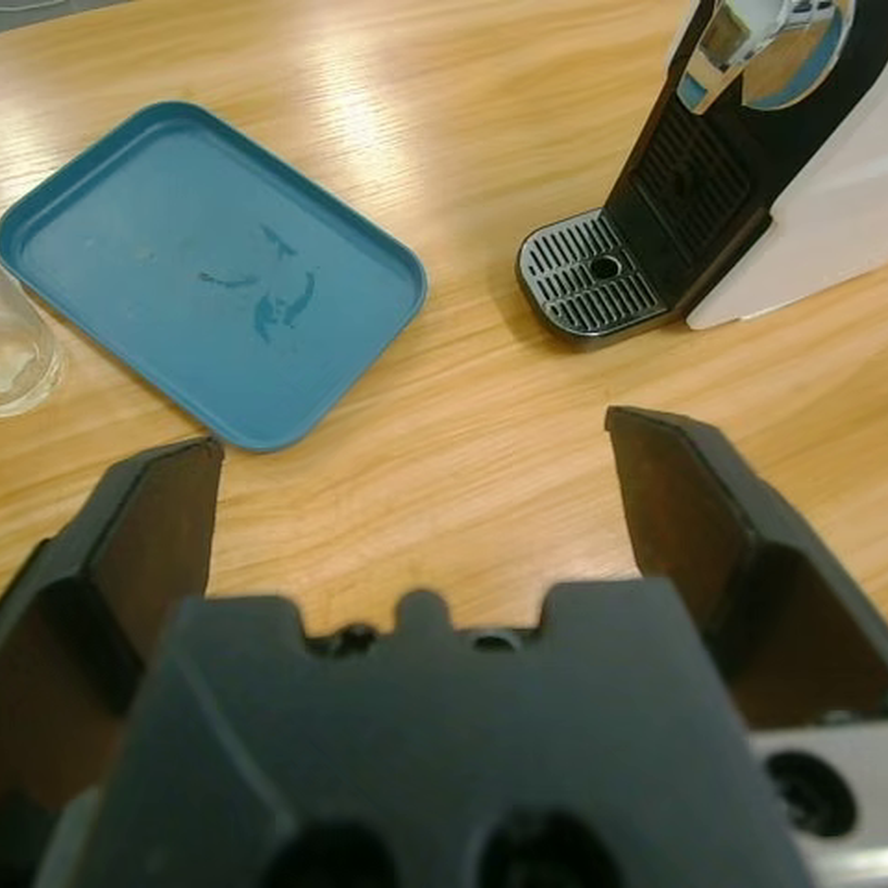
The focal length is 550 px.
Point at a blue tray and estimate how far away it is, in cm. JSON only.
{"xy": [235, 285], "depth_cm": 34.6}
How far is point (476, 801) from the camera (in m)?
0.042
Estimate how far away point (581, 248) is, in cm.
34.6
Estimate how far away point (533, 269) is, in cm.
33.9
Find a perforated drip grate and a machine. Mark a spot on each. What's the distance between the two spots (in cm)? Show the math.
Perforated drip grate: at (581, 276), depth ≈ 34.0 cm
Machine: at (814, 130), depth ≈ 21.9 cm
Gap in the image plane ≈ 6.0 cm
Depth gap = 34.0 − 21.9 = 12.1 cm
Total distance = √(gap in the image plane² + depth gap²) = √(6.0² + 12.1²) = 13.5 cm
